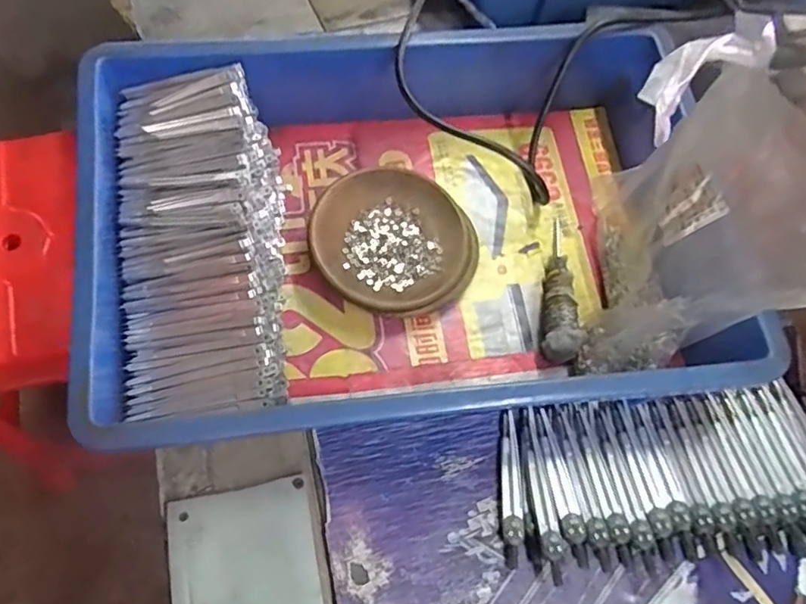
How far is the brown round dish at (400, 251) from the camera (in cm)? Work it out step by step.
Edge pixels: (307, 242), (477, 242)
True span ~ 12.7 cm
Span in the image = 477 - 307 = 170 px
Focal length ~ 570 px
Distance = focal length * true span / span in the image = 570 * 12.7 / 170 = 42.6 cm
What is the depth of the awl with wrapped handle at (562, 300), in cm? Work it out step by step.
Edge pixels: (557, 218), (557, 365)
True span ~ 11.2 cm
Span in the image = 365 - 218 = 147 px
Distance = focal length * true span / span in the image = 570 * 11.2 / 147 = 43.4 cm
